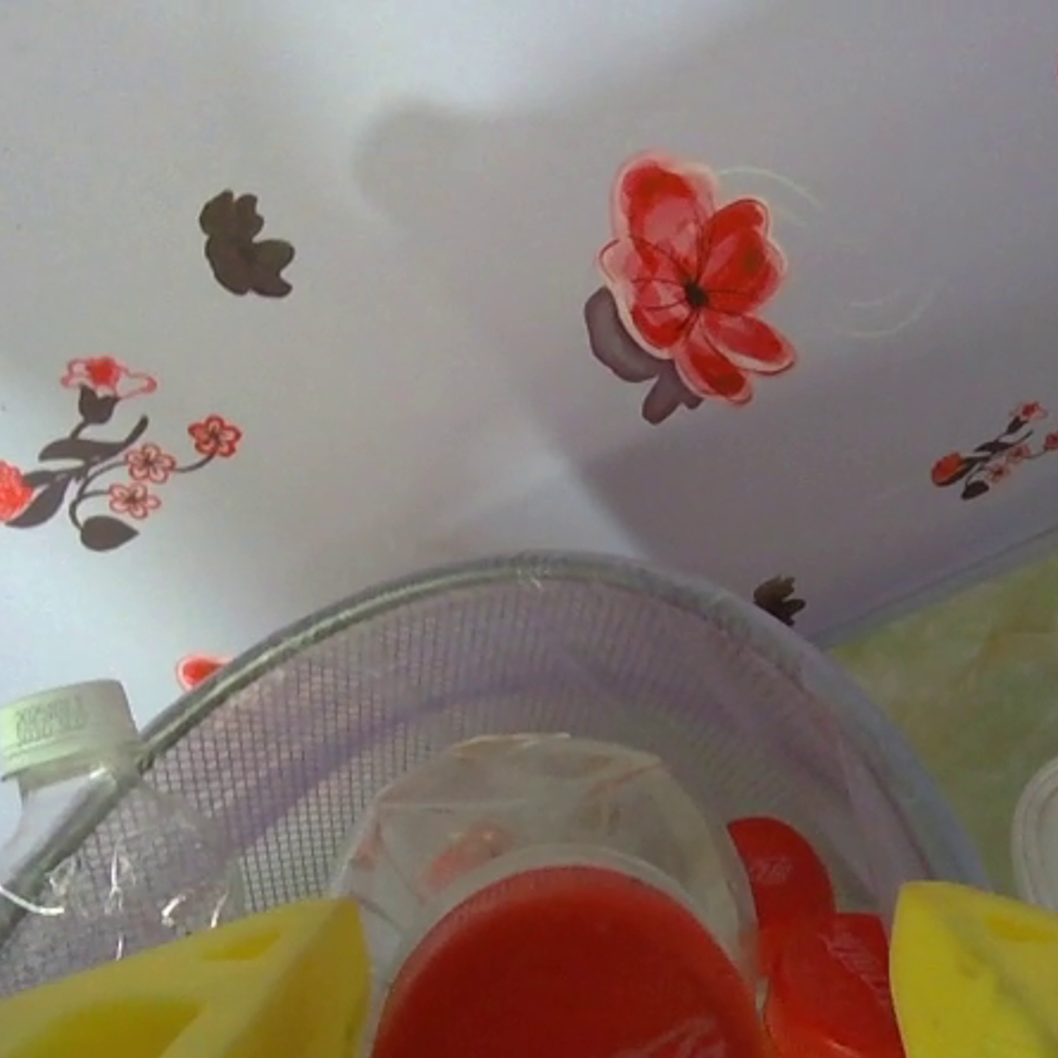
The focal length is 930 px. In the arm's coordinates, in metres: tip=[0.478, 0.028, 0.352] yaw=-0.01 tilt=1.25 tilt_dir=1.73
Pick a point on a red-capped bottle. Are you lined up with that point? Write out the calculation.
Red-capped bottle: pixel (559, 1011)
Where the gripper would land if it went straight down: (628, 934)
Gap right in the picture ≈ -0.005 m
Gap up in the picture ≈ -0.008 m
Picture right, in the arm's axes = (cos(yaw), sin(yaw)) = (cos(-0.01), sin(-0.01)) = (1.000, -0.010)
Picture up, in the arm's axes = (-sin(yaw), cos(yaw)) = (0.010, 1.000)
Move = gap right · picture right + gap up · picture up = -0.005 · (1.000, -0.010) + (-0.008) · (0.010, 1.000) = (-0.005, -0.008) m
Goal = tip + move = (0.478, 0.028) + (-0.005, -0.008) = (0.473, 0.020) m
Length of the move = √((-0.005)² + (-0.008)²) = 0.009 m
Lined up (within 0.02 m)? 0.009 < 0.02, so yes
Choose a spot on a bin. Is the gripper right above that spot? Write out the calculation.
Bin: pixel (559, 583)
Where the gripper would land if it went straight down: (628, 934)
Gap right in the picture ≈ -0.045 m
Gap up in the picture ≈ 0.119 m
Picture right, in the arm's axes = (cos(yaw), sin(yaw)) = (cos(-0.01), sin(-0.01)) = (1.000, -0.010)
Picture up, in the arm's axes = (-sin(yaw), cos(yaw)) = (0.010, 1.000)
Move = gap right · picture right + gap up · picture up = -0.045 · (1.000, -0.010) + 0.119 · (0.010, 1.000) = (-0.044, 0.119) m
Goal = tip + move = (0.478, 0.028) + (-0.044, 0.119) = (0.434, 0.147) m
Length of the move = √((-0.044)² + 0.119²) = 0.127 m
Lined up (within 0.02 m)? 0.127 ≥ 0.02, so no
